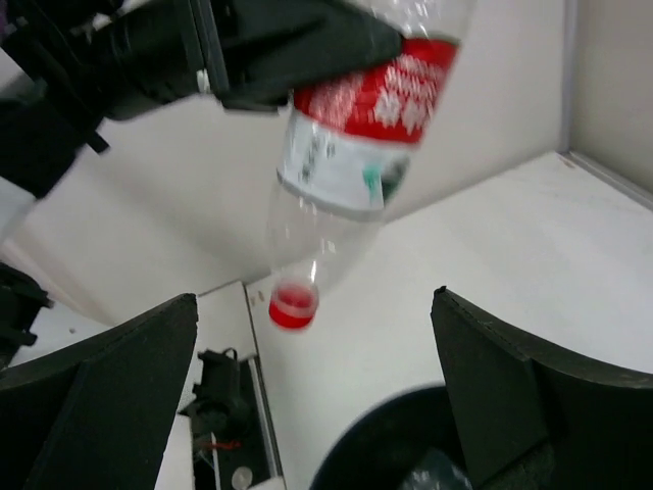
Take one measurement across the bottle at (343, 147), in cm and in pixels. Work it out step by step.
Physical size ~ 6.6 cm
Opposite edges: (289, 123), (404, 175)
Apparent size = sqrt((404 - 289)**2 + (175 - 123)**2) = 126 px
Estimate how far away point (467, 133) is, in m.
0.766
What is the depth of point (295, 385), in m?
0.631
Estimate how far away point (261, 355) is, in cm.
68.8
